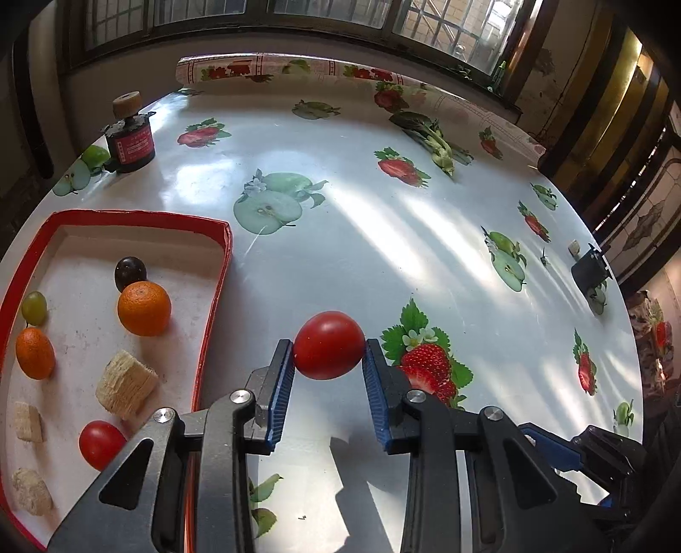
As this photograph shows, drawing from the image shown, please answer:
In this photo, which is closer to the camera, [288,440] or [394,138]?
[288,440]

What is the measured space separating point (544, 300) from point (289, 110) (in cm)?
46.1

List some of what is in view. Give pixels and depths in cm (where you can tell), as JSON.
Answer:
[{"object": "cork lid", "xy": [127, 106]}, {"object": "leafy green vegetable", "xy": [432, 136], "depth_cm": 36.4}, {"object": "red-rimmed tray", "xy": [213, 306], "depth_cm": 13.5}, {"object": "small red tomato", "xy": [101, 443]}, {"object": "small orange fruit", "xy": [35, 353]}, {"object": "green grape", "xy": [34, 307]}]

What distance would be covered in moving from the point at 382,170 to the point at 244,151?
6.60 inches

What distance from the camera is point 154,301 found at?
0.420 ft

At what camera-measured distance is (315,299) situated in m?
0.183

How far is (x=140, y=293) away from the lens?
0.125 metres

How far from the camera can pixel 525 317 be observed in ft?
0.711

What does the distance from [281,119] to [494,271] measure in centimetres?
35.3

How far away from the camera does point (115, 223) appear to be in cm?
16.1

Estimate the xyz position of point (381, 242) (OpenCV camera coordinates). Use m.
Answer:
(0.048, -0.032, 0.227)

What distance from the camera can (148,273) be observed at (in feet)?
0.537

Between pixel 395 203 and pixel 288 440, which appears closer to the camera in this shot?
pixel 288 440

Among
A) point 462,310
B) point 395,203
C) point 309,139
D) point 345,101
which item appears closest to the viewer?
point 462,310

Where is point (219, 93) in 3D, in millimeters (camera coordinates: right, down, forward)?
(-201, -346, 368)

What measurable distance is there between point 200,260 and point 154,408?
0.110 m

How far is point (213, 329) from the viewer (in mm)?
157

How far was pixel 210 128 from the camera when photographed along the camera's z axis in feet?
0.974
